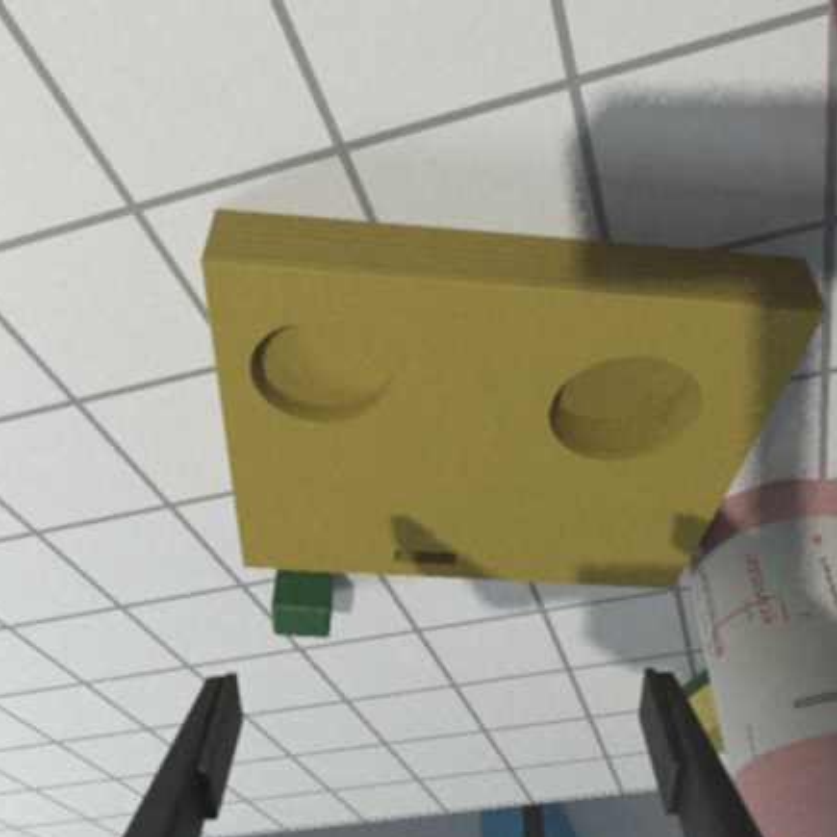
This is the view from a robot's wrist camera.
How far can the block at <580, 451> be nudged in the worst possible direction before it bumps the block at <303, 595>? Approx. 2.3cm
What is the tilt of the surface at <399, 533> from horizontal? Approx. 0 deg
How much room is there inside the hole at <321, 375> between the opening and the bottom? Approx. 0.6cm
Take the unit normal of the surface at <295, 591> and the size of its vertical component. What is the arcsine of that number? Approx. 0 deg
